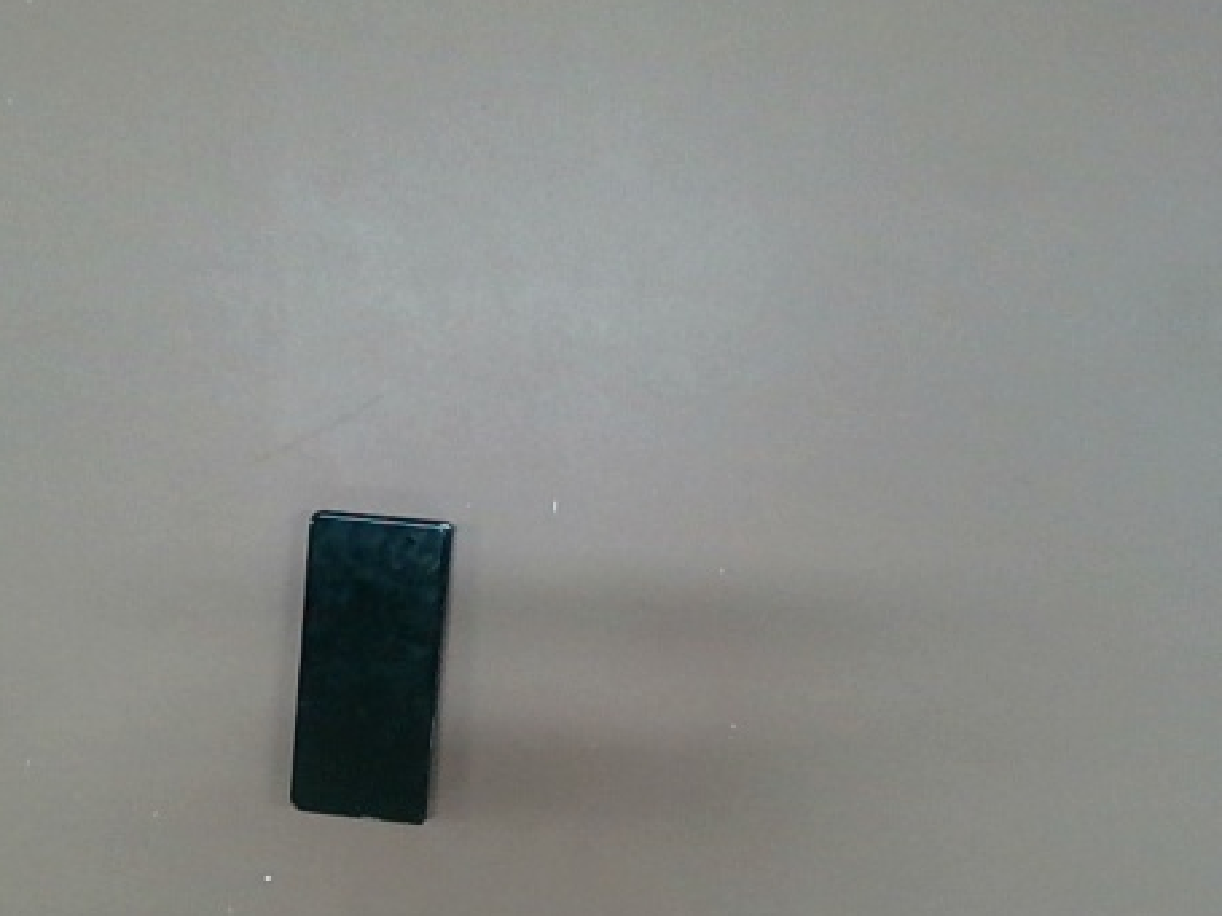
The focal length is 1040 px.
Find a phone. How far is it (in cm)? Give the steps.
Location: (371, 664)
Endpoints: (358, 814), (382, 516)
Apparent size = √((382 - 358)² + (814 - 516)²) = 299 px
True size ≈ 15.5 cm
Distance from the camera = focal length × true size / apparent size = 1040 × 15.5 / 299 = 53.9 cm
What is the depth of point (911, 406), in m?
0.506
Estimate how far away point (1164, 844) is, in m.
0.534
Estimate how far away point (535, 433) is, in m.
0.517
